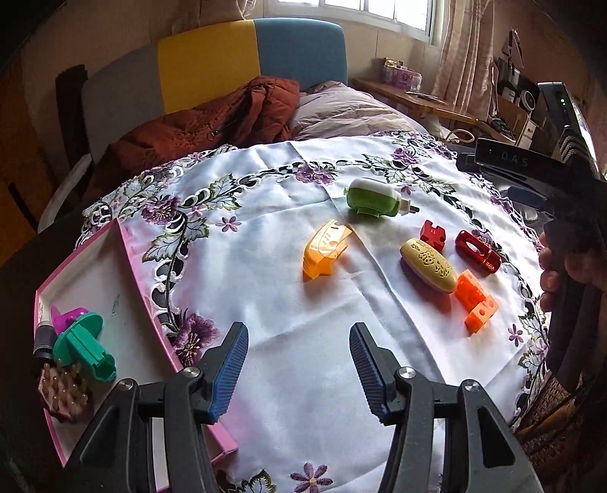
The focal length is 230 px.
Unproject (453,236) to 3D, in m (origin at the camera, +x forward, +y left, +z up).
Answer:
(0.269, -0.214, 0.040)

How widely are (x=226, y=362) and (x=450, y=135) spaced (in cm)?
130.5

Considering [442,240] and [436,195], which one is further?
[436,195]

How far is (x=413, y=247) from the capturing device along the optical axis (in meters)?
0.223

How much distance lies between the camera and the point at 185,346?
0.585 ft

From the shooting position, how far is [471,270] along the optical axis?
233 millimetres

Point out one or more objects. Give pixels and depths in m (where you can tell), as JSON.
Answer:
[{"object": "orange block", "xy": [476, 300], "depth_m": 0.191}, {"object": "dark cylinder", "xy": [43, 336]}, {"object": "flowered white tablecloth", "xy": [273, 288], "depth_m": 0.215}, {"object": "pink tray", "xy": [133, 273], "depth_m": 0.181}, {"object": "rust jacket", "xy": [213, 121], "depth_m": 0.520}, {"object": "red metallic tube", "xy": [477, 252], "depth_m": 0.241}]

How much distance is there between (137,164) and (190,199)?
0.370 metres

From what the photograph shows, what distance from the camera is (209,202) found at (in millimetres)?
289

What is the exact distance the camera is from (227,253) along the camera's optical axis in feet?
0.774

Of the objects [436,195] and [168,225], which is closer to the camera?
[168,225]

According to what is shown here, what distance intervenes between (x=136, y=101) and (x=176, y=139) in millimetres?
369

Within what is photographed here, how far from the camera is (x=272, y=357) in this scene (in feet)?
0.572

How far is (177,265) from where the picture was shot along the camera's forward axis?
0.764 ft

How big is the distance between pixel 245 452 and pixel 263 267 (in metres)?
0.168

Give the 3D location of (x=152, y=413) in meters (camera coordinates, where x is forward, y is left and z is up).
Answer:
(0.059, 0.052, -0.053)

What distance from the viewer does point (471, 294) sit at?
0.196m

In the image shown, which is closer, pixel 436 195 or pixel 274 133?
pixel 436 195
